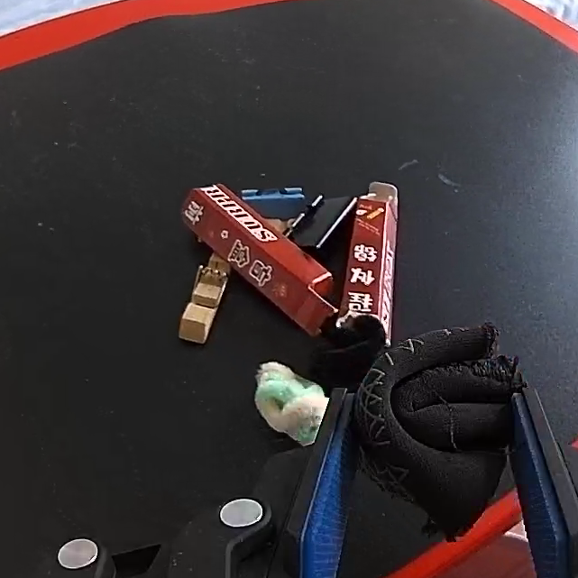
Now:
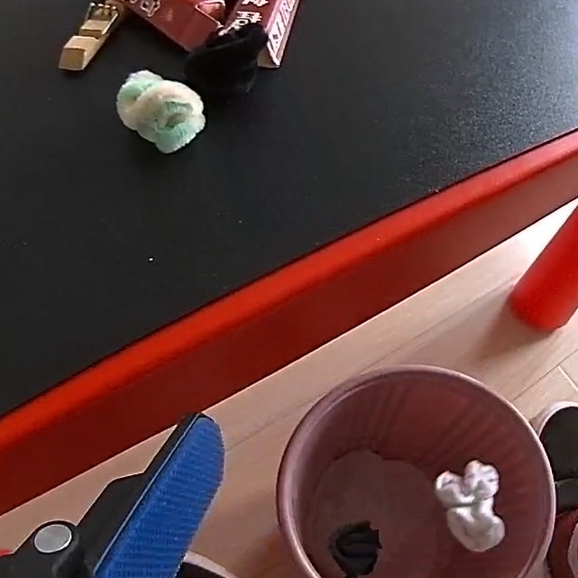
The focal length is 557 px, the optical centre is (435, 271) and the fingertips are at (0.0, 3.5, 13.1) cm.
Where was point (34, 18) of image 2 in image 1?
[134, 260]
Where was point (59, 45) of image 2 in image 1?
[175, 312]
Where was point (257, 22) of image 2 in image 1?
[370, 308]
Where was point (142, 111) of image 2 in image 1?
[290, 419]
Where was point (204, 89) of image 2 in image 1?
[332, 384]
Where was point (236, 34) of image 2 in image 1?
[357, 329]
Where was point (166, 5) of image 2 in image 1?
[277, 280]
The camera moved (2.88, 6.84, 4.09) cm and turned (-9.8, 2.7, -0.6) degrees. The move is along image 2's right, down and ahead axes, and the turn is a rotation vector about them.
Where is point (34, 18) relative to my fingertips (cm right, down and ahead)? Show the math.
In image 1: (134, 260)
Lens distortion: too large to triangulate
Depth by eye ≈ 18.3 cm
Right of the camera ≈ -18.1 cm
Down from the camera ≈ -11.4 cm
Offset = (right, down, depth) - fingertips = (-18.1, -11.4, 18.3) - (0.0, 3.5, 13.1) = (-18.1, -14.9, 5.2) cm
If I closed now, would that point be between the fingertips? no
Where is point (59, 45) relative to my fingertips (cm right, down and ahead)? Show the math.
In image 1: (175, 312)
Lens distortion: too large to triangulate
Depth by eye ≈ 17.8 cm
Right of the camera ≈ -15.7 cm
Down from the camera ≈ -9.4 cm
Offset = (right, down, depth) - fingertips = (-15.7, -9.4, 17.8) - (0.0, 3.5, 13.1) = (-15.7, -12.9, 4.7) cm
If I closed now, would that point be between the fingertips? no
